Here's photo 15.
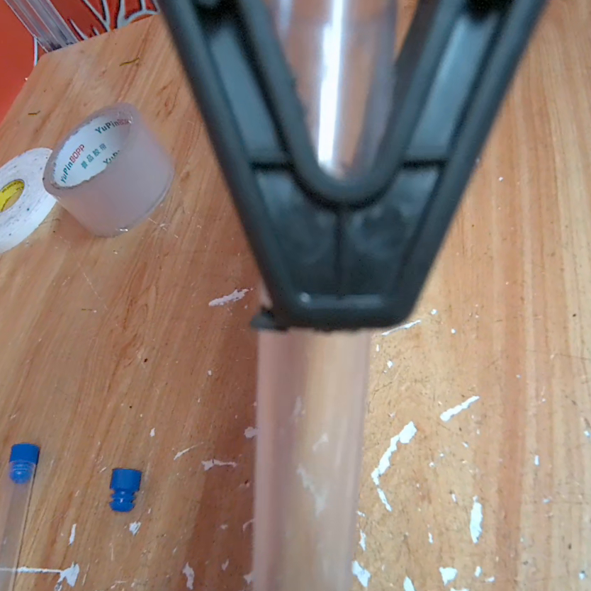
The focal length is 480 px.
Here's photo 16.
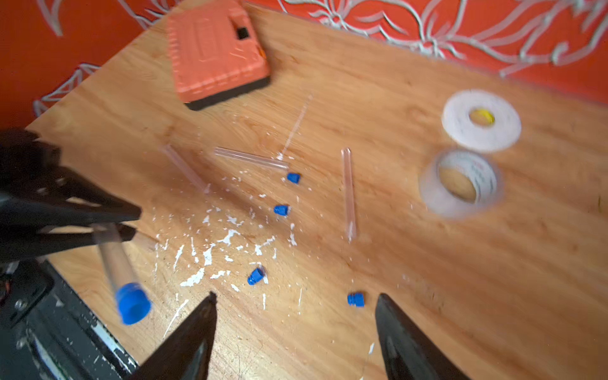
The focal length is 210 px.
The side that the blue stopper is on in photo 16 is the left.
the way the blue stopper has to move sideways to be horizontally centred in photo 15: right.
